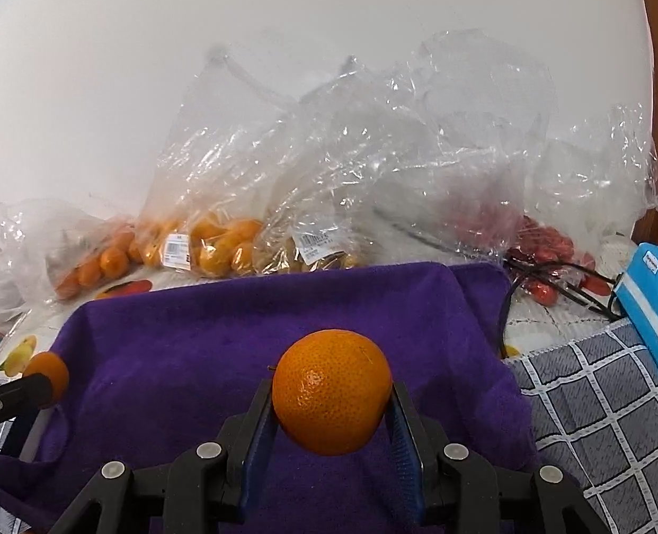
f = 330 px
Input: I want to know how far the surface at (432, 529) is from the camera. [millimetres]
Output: 105 millimetres
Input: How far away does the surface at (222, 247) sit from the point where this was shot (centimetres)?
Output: 31 centimetres
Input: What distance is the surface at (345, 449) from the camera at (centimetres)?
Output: 9 centimetres
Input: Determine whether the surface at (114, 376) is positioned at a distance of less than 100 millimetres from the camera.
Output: No
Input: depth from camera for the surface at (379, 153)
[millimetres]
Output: 238 millimetres
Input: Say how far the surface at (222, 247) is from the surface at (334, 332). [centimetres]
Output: 23 centimetres
